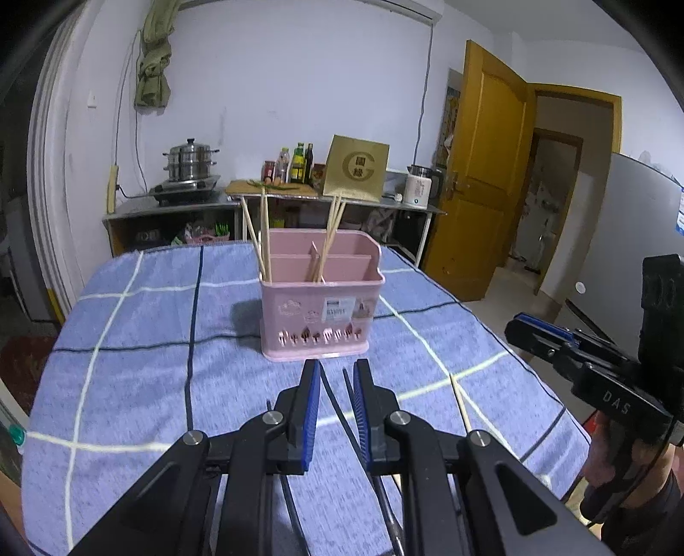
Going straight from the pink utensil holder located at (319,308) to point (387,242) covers 153.6 centimeters.
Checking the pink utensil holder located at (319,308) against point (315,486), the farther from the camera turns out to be the pink utensil holder located at (319,308).
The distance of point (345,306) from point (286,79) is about 159.0 centimeters.
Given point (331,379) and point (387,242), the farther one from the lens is point (387,242).
